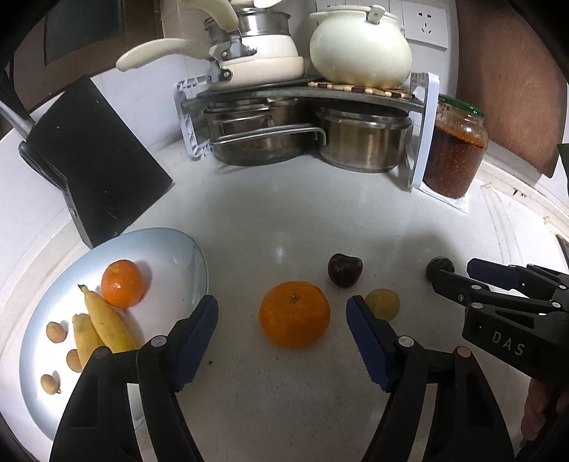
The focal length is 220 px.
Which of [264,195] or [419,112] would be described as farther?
[264,195]

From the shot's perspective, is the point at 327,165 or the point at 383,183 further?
the point at 327,165

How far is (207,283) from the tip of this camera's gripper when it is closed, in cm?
6.3

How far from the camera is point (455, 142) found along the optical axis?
0.20m

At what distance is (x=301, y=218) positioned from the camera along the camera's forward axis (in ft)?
0.81

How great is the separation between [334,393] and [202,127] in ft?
1.46

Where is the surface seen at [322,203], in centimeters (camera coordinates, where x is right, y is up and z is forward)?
(5.0, 4.6, 26.2)

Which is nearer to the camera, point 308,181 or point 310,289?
point 310,289

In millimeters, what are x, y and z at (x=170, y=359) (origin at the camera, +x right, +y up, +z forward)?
(-41, -43, 63)

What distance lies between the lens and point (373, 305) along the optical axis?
0.14 metres

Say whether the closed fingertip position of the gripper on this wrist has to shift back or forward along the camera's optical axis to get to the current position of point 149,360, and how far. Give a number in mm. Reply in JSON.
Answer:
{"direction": "back", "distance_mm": 72}

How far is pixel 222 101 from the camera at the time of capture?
0.28 metres

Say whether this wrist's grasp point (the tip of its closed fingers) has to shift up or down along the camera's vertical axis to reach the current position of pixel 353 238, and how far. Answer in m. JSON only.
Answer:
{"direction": "up", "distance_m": 0.038}

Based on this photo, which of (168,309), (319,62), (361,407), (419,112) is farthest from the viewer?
(319,62)

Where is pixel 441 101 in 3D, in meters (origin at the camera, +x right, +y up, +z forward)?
(0.216, 0.190, 0.191)

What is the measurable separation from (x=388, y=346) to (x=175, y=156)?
18.46 inches

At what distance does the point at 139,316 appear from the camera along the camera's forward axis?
16.0cm

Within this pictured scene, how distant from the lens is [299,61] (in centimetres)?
26.4

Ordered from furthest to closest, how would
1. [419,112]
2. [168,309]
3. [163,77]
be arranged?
1. [163,77]
2. [419,112]
3. [168,309]

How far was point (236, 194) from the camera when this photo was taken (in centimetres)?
29.1

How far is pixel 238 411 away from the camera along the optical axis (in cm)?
11.1

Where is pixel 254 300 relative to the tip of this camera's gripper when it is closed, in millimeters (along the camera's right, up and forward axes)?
(-23, -14, 44)

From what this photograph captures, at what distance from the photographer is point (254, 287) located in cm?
18.4

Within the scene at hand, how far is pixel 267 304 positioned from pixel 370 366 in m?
0.08

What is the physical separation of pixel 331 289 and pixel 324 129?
0.24 meters

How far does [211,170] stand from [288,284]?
294mm

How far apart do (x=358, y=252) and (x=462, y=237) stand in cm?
14.9
